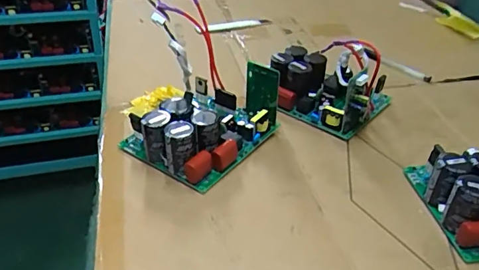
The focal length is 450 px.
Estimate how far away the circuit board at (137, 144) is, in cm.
47.1
